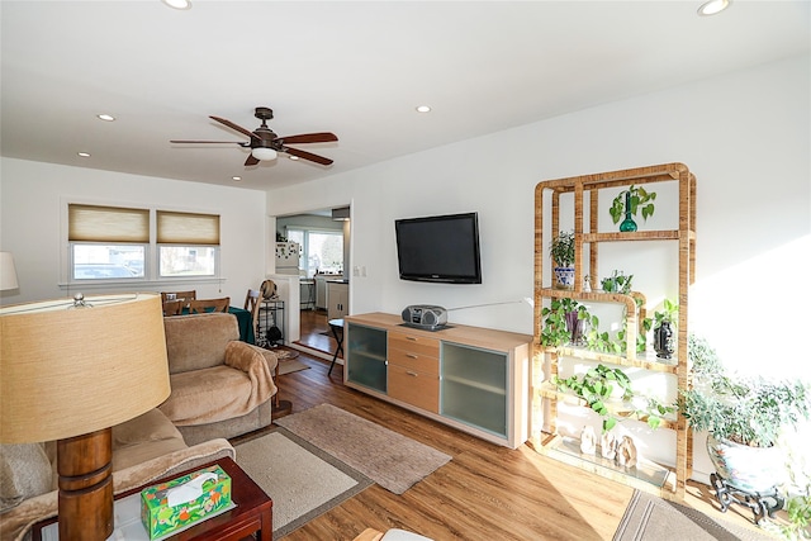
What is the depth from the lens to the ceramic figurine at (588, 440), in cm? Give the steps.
Opposite edges: (589, 425), (587, 454)
Actual size across the line of sight ≈ 20.9 cm
Apparent size = sqrt((589 - 587)^2 + (454 - 425)^2) = 29 px
Focal length ≈ 390 px
Depth = focal length * actual size / apparent size = 390 * 20.9 / 29 = 281.1 cm
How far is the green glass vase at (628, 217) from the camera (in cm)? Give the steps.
Opposite edges: (628, 190), (628, 232)
Actual size across the line of sight ≈ 27.0 cm
Apparent size = 232 - 190 = 42 px
Depth = focal length * actual size / apparent size = 390 * 27.0 / 42 = 250.7 cm
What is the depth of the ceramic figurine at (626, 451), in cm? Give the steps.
Opposite edges: (628, 435), (627, 468)
Actual size across the line of sight ≈ 21.6 cm
Apparent size = sqrt((628 - 627)^2 + (468 - 435)^2) = 33 px
Depth = focal length * actual size / apparent size = 390 * 21.6 / 33 = 255.3 cm
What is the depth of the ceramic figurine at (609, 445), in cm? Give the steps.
Opposite edges: (611, 431), (609, 460)
Actual size across the line of sight ≈ 19.9 cm
Apparent size = sqrt((611 - 609)^2 + (460 - 431)^2) = 29 px
Depth = focal length * actual size / apparent size = 390 * 19.9 / 29 = 267.6 cm
